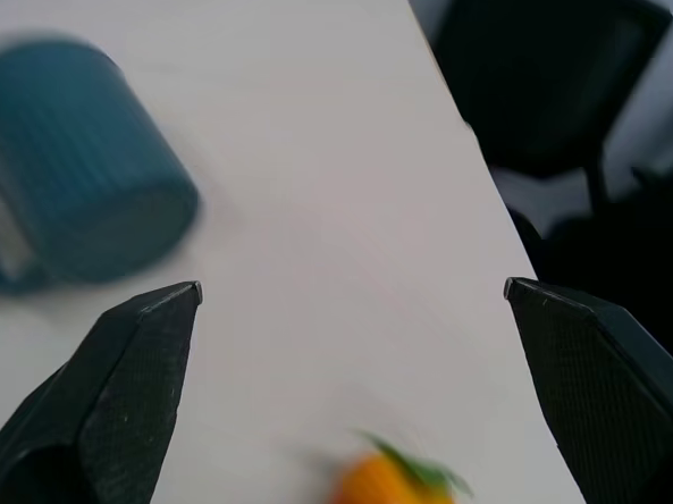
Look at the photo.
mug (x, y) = (x=75, y=201)
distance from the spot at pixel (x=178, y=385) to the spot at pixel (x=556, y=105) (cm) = 98
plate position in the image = Not in the image.
